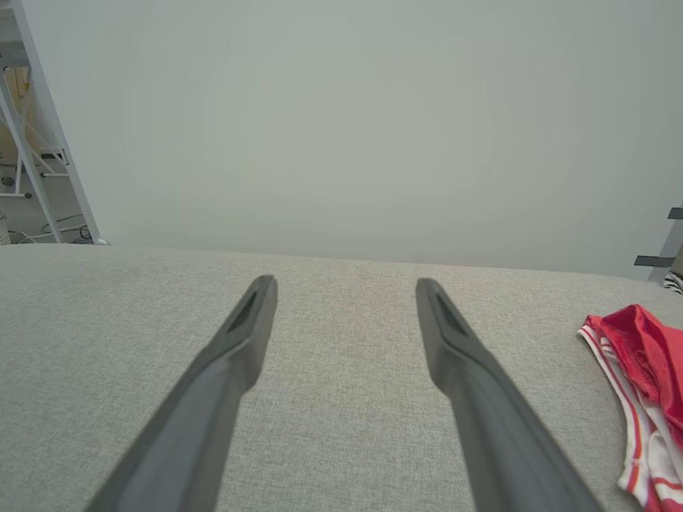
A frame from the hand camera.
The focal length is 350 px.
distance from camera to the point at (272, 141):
638 mm
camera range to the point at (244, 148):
654 mm
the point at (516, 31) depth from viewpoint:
494 mm
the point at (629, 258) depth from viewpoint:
621 mm
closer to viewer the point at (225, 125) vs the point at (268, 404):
The point at (268, 404)
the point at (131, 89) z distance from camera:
640 mm
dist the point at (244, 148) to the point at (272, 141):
60 mm
